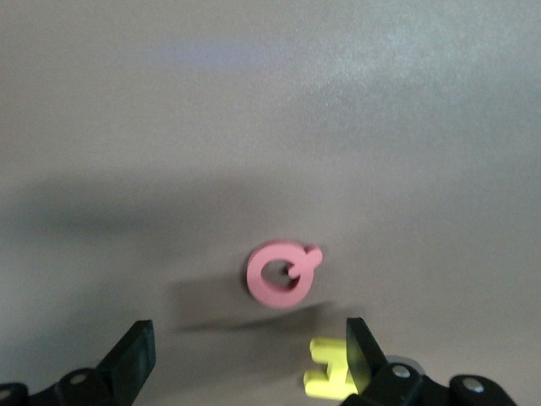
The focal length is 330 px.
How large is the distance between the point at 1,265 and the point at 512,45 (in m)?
0.267

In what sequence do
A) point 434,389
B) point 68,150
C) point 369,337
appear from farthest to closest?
point 68,150 → point 369,337 → point 434,389

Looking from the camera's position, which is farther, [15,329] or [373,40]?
[15,329]

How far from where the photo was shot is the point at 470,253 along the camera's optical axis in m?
0.166

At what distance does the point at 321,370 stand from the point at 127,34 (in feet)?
0.629

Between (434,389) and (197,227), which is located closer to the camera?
(434,389)

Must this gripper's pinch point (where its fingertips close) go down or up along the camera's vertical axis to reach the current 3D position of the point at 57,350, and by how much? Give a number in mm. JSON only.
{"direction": "down", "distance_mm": 19}

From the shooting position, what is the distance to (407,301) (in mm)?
170

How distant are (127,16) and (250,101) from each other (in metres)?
0.065

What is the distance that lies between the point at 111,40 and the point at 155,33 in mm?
20

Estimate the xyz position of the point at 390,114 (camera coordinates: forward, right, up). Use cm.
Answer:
(15.2, 5.5, 4.2)

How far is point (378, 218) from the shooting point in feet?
0.530

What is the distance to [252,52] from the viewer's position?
14.6cm

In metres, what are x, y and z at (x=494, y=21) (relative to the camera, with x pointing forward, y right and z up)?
(0.145, 0.099, 0.082)

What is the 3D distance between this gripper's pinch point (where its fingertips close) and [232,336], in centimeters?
1.7

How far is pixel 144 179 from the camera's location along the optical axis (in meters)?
0.157

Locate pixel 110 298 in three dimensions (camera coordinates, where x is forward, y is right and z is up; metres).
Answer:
(0.168, -0.084, -0.049)

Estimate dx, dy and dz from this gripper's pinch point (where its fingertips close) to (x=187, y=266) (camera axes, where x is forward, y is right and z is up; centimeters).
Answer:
(0.1, -3.2, 2.8)

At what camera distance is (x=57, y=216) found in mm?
159

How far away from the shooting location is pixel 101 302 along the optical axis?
0.552ft

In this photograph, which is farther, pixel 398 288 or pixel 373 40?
pixel 398 288

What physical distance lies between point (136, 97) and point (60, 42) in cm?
4.0

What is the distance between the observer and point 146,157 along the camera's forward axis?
0.507 feet

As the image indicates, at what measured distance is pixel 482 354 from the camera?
0.579ft

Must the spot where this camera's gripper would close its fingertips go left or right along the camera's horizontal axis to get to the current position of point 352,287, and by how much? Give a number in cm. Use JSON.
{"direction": "right", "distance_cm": 5.2}

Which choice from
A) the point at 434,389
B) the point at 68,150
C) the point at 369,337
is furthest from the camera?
the point at 68,150

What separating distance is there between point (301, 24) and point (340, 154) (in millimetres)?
60
